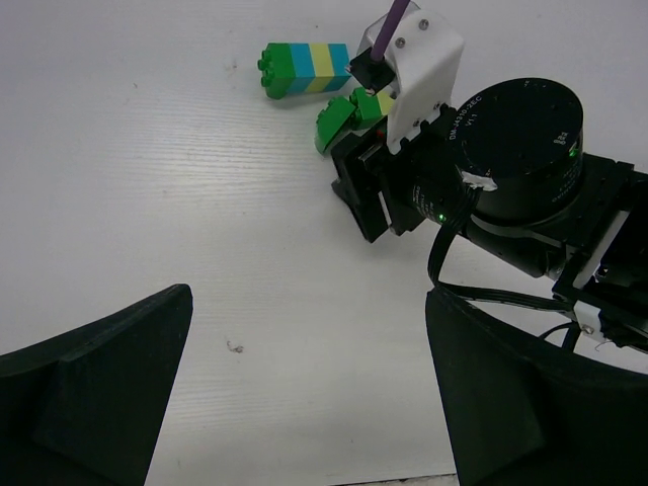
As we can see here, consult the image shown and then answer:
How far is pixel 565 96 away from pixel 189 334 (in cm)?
33.8

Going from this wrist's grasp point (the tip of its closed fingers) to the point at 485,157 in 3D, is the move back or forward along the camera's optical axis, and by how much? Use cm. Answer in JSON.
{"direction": "forward", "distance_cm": 2.9}

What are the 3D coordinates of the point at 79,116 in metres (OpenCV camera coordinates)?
(-0.225, -0.124, 0.366)

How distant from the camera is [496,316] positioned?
1.333 feet

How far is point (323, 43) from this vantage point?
357 millimetres

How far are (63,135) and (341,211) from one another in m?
0.270

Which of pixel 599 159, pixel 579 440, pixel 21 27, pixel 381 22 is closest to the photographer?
pixel 579 440

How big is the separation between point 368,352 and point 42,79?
402 mm

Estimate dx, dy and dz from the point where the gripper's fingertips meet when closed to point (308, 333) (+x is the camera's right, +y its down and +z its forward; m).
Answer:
(-0.006, 0.065, 0.234)

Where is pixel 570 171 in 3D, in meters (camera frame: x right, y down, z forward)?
(0.111, -0.034, 0.174)

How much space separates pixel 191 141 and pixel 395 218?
0.211 metres

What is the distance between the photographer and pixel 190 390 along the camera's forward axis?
37.0 cm

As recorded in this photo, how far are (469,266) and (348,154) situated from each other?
0.685 ft

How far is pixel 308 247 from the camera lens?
38.7cm

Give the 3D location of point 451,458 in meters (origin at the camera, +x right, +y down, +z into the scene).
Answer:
(0.132, 0.211, 0.396)

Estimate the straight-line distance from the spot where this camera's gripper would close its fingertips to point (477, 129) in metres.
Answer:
0.113

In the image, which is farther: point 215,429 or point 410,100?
point 215,429

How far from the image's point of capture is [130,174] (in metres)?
0.369

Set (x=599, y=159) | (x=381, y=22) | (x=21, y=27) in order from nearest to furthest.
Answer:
(x=599, y=159) → (x=381, y=22) → (x=21, y=27)

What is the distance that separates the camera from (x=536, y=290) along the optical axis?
16.20 inches

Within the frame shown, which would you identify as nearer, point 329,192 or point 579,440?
point 579,440

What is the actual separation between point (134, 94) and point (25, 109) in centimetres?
9.7

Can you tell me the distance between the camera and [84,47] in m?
0.369

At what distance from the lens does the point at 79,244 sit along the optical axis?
36.2 centimetres

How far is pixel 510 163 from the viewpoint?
0.565ft

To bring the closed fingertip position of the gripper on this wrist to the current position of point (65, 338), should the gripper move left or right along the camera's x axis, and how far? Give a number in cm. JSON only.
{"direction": "left", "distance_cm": 5.4}
